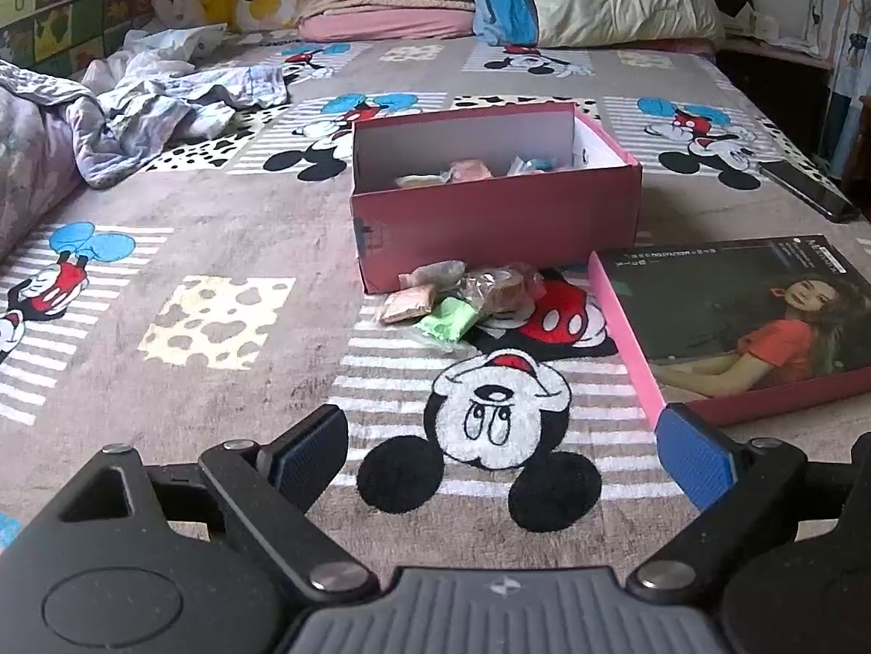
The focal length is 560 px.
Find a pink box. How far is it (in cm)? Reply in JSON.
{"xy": [576, 210], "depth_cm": 51.6}
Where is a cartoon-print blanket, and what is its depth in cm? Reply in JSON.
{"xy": [191, 304], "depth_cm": 49.8}
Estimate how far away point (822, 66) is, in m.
1.59
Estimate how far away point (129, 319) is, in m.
0.48
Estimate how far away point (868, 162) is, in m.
1.62
